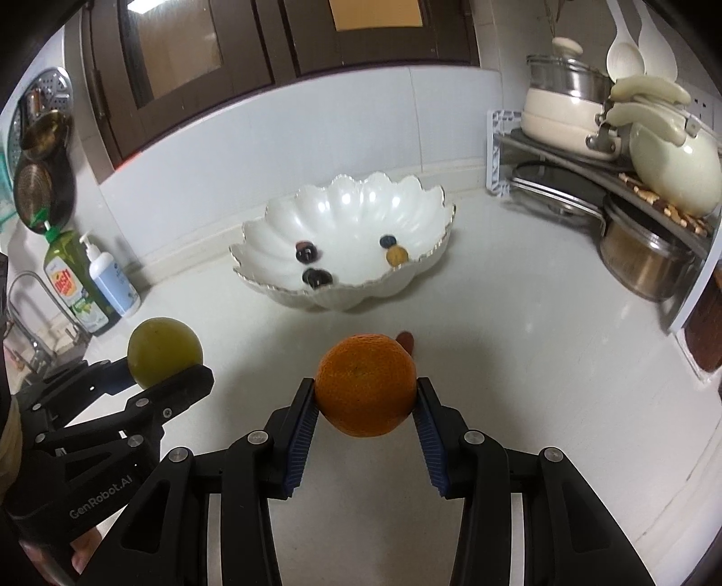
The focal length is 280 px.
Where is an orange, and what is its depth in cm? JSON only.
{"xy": [367, 375], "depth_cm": 10.2}
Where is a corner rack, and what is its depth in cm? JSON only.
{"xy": [502, 123], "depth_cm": 34.6}
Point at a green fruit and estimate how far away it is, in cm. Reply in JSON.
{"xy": [164, 346], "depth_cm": 11.7}
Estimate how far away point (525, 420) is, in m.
0.19
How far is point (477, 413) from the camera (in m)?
0.20
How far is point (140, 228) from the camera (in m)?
0.39
